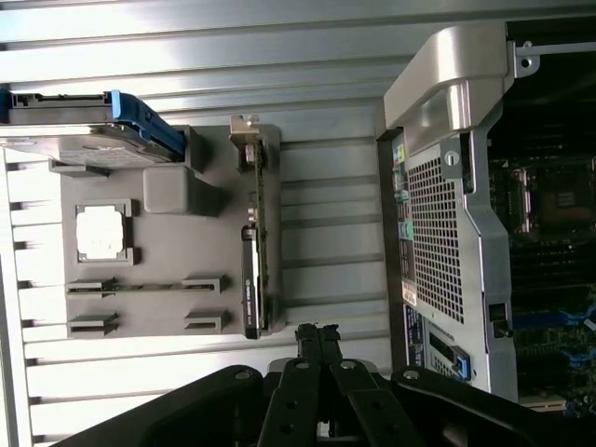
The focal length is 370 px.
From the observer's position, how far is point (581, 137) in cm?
35.3

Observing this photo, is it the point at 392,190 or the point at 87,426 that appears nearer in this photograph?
the point at 392,190

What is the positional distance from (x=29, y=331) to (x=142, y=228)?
6.36 inches

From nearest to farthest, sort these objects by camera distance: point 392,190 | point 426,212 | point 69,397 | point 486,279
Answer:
point 486,279
point 426,212
point 392,190
point 69,397

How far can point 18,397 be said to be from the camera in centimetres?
37.5

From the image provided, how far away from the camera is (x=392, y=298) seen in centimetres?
35.8

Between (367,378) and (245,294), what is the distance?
0.658 feet

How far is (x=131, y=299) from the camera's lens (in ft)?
1.196

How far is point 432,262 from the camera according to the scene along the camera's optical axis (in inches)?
10.98

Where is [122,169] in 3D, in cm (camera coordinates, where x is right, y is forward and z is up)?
(-17.3, 36.1, 5.8)

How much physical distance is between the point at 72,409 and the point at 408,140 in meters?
0.425

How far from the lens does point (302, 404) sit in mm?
85

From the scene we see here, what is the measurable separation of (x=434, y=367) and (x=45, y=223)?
41.1 cm

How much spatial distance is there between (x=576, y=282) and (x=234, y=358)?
13.75 inches

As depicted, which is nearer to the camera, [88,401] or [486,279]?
[486,279]

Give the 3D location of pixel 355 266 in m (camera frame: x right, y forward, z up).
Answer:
(0.059, 0.372, -0.039)

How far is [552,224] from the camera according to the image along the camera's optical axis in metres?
0.355

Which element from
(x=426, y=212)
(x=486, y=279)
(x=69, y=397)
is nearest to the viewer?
(x=486, y=279)

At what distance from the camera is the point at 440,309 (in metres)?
0.269

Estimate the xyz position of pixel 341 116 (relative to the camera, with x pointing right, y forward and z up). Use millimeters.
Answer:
(45, 370, 112)

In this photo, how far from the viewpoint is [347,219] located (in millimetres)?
371

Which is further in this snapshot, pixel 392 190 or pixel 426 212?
pixel 392 190

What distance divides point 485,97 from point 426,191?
0.089m
